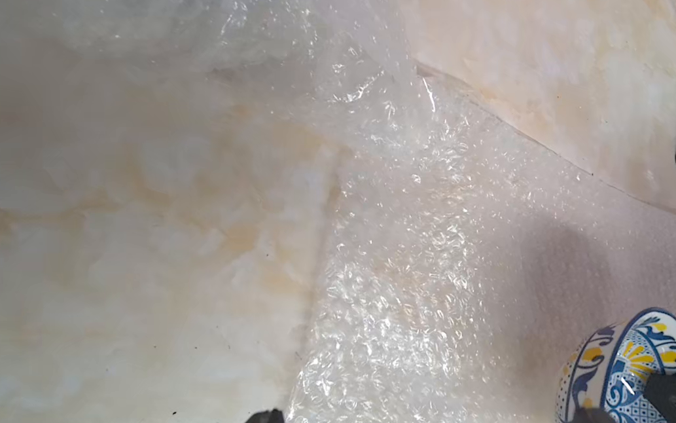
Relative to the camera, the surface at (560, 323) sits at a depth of 29.3cm.
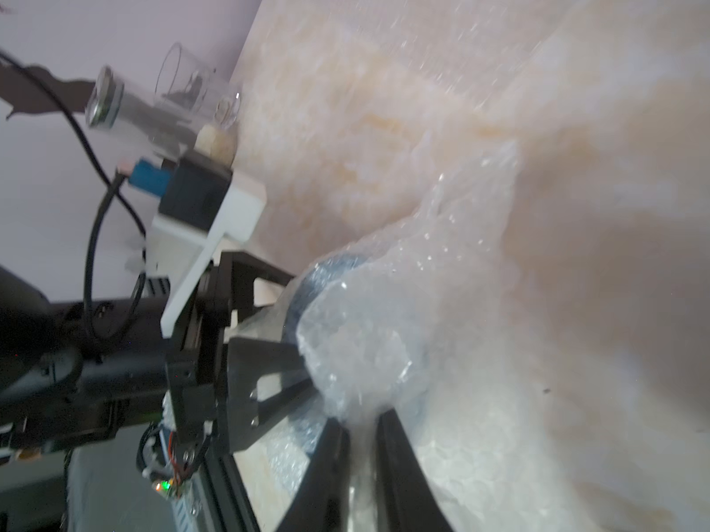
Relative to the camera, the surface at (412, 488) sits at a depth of 6.3cm.
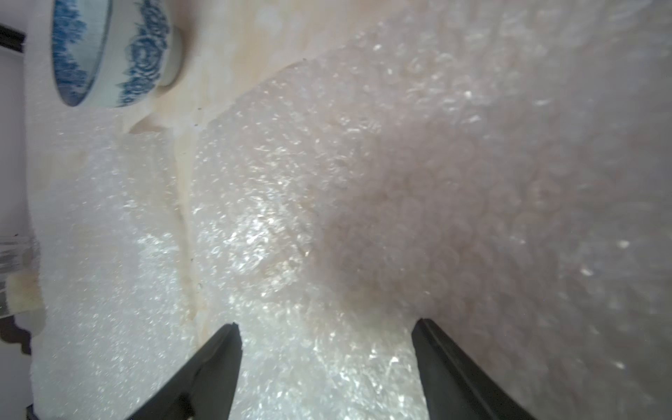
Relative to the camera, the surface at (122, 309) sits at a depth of 25.4cm.
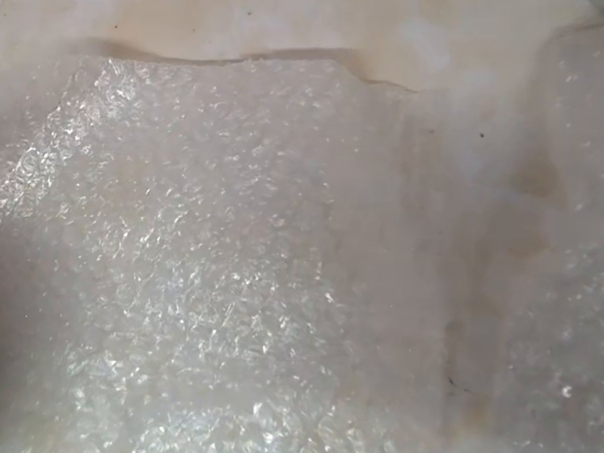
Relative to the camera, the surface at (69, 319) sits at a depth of 22.2cm.
